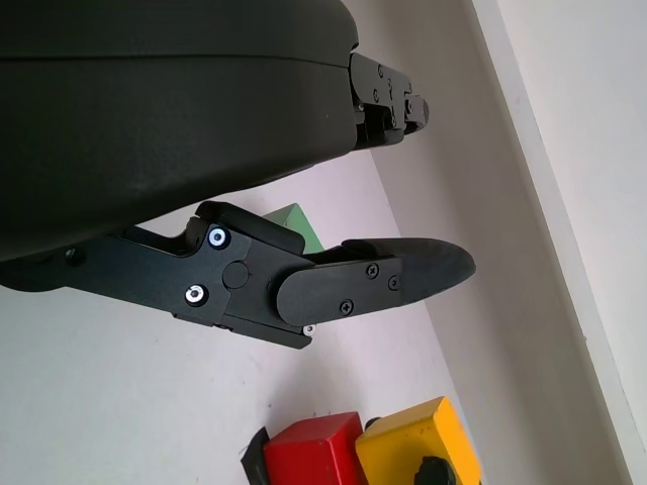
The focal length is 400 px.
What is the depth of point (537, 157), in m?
0.479
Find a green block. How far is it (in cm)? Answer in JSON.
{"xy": [290, 216], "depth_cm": 22.8}
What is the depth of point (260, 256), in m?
0.087
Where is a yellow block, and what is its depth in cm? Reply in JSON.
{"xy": [382, 452], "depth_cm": 20.3}
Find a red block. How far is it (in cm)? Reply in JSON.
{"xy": [313, 454], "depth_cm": 20.8}
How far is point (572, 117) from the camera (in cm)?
46.9
